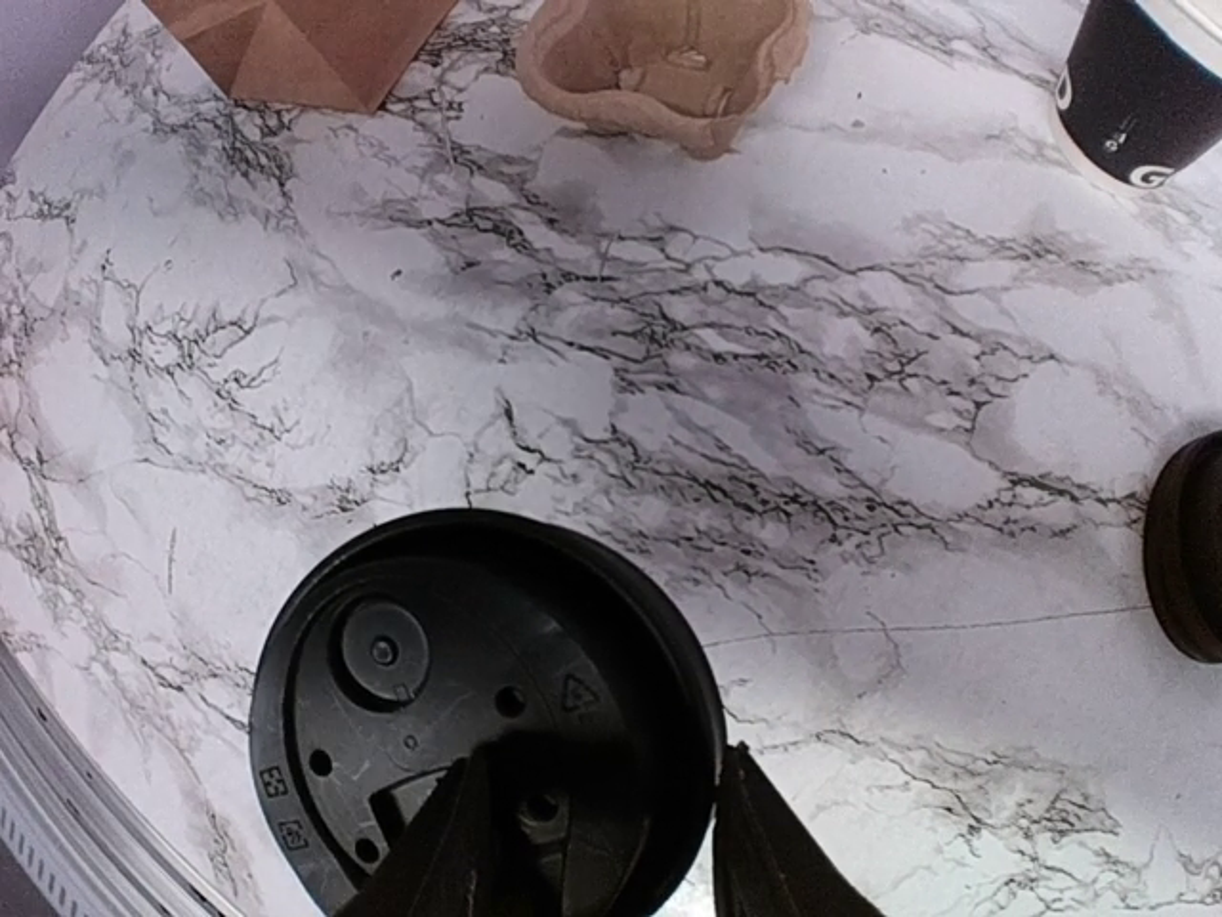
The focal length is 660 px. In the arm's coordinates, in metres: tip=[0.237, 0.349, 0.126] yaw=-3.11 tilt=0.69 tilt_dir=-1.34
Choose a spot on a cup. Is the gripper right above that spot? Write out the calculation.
Cup: pixel (1135, 151)
Spot straight below the gripper: (603, 787)
Error right in the image ≈ 0.203 m
Error up in the image ≈ 0.181 m
Image right, in the arm's axes = (cos(yaw), sin(yaw)) = (cos(-3.11), sin(-3.11)) = (-1.000, -0.032)
Image up, in the arm's axes = (-sin(yaw), cos(yaw)) = (0.032, -1.000)
Move = error right × image right + error up × image up = 0.203 × (-1.000, -0.032) + 0.181 × (0.032, -1.000) = (-0.197, -0.187) m
Goal = tip + move = (0.237, 0.349) + (-0.197, -0.187) = (0.040, 0.162) m
Length of the move = √((-0.197)² + (-0.187)²) = 0.272 m
Lined up (within 0.02 m)? 0.272 ≥ 0.02, so no
